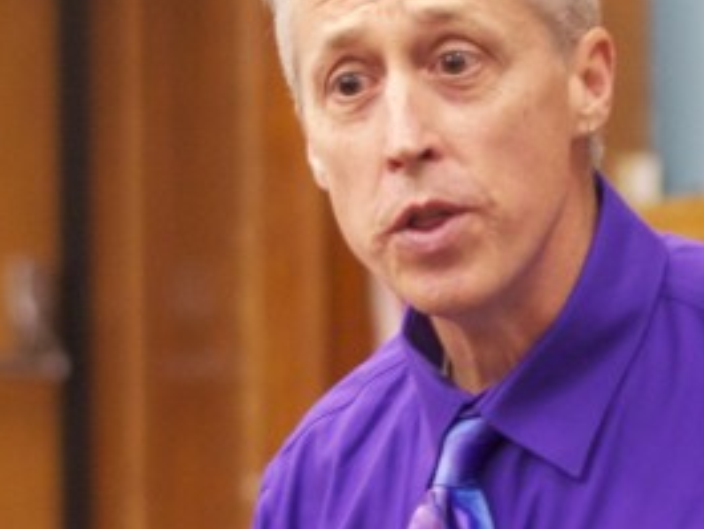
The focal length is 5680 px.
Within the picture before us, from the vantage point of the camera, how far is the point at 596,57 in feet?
12.9

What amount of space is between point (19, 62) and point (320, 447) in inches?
292

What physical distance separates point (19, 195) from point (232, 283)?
1.07 meters

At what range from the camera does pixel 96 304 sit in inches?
454

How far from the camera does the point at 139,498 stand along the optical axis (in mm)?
11178

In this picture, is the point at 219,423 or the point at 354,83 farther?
the point at 219,423

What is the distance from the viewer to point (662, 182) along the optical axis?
9994 millimetres

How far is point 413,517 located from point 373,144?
0.26 m

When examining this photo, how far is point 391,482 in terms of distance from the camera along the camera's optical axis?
3960 mm

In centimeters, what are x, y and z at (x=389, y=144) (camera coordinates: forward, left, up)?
(372, -2, 8)

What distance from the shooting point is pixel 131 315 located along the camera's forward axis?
1138cm

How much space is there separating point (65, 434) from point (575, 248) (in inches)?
300

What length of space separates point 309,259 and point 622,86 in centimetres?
80

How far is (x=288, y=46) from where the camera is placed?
395 centimetres

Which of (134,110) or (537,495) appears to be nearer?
(537,495)

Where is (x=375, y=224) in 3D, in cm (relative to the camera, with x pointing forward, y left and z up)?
(375, -2, 3)

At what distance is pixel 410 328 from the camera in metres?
3.99

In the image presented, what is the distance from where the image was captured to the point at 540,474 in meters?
3.75

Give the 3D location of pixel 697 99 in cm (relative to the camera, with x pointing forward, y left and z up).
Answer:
(969, -59, 28)

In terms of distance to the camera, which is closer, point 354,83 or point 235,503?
point 354,83

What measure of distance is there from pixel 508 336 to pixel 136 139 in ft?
24.6
